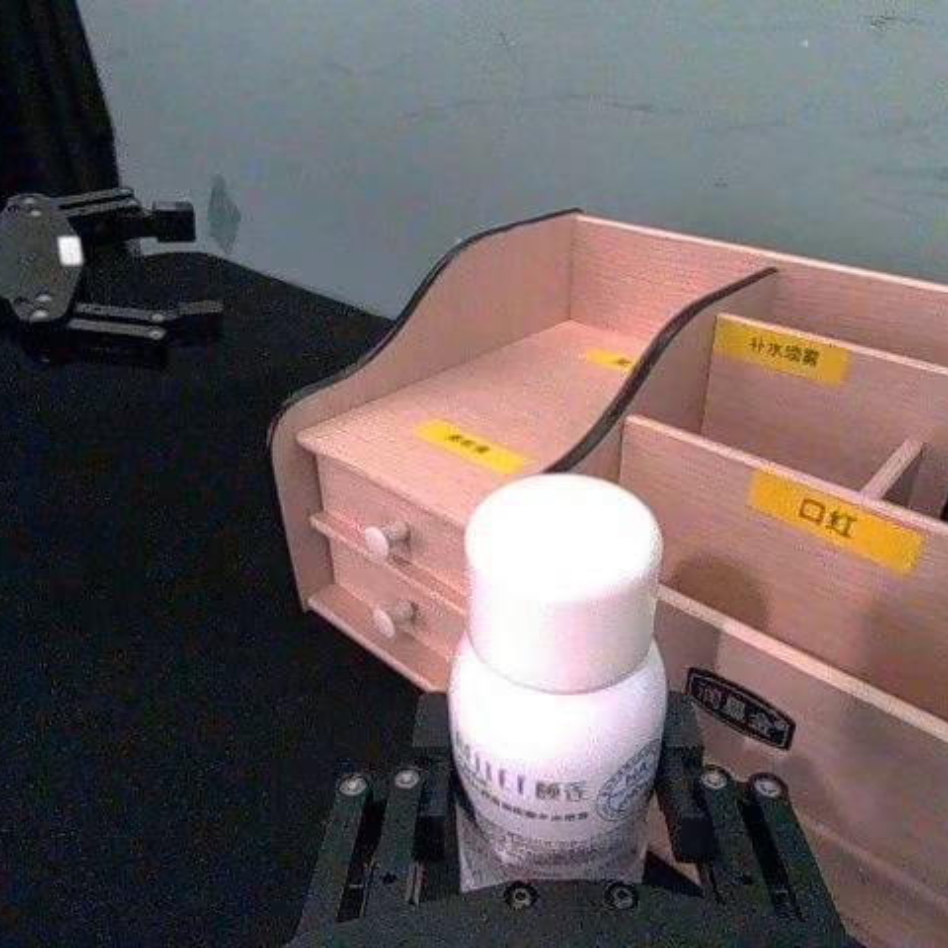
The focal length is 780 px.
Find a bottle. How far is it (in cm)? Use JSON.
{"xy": [555, 682], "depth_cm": 12.6}
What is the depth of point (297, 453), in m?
0.302
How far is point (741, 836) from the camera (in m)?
0.125
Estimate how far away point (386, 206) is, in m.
0.614
